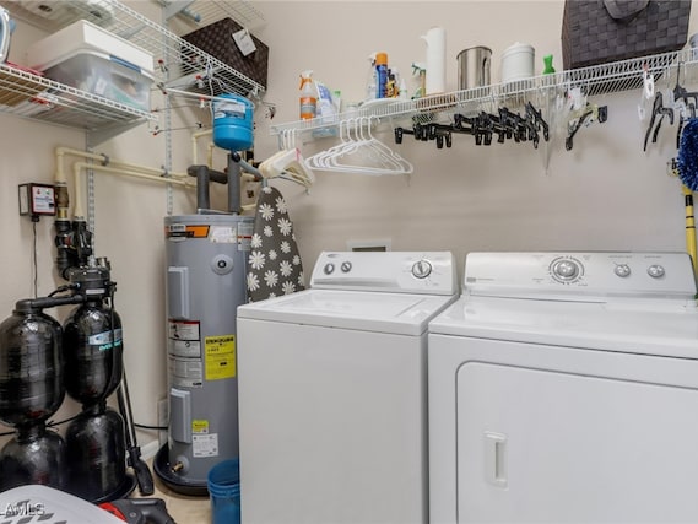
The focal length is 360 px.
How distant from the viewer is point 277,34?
2.25 metres

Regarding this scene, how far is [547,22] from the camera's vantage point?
5.23 feet

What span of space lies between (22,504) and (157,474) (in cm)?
74

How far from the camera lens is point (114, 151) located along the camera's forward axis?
72.1 inches

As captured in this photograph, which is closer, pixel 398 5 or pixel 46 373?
pixel 46 373

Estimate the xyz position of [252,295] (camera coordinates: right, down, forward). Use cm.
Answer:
(-45, 15, 169)

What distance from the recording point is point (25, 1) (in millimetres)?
1445

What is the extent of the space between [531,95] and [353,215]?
3.37ft

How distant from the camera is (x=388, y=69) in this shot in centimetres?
165

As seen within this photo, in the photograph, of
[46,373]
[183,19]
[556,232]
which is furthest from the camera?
[183,19]

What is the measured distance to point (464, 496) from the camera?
0.97 m

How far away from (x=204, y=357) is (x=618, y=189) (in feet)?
6.47

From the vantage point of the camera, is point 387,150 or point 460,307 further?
point 387,150

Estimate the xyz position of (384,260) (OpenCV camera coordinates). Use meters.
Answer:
(0.16, -0.01, 1.64)

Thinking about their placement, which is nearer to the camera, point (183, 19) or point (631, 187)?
point (631, 187)

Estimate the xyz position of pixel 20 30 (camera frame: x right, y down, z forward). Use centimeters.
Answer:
(-133, -94, 149)

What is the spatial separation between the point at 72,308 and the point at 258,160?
51.4 inches

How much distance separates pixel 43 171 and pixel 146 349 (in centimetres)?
99

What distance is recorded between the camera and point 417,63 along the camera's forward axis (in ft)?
5.57

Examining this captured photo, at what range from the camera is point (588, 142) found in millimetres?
1554

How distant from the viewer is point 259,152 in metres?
2.37

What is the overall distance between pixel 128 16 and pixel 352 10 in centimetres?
112

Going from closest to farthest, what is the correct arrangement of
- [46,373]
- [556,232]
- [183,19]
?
[46,373], [556,232], [183,19]
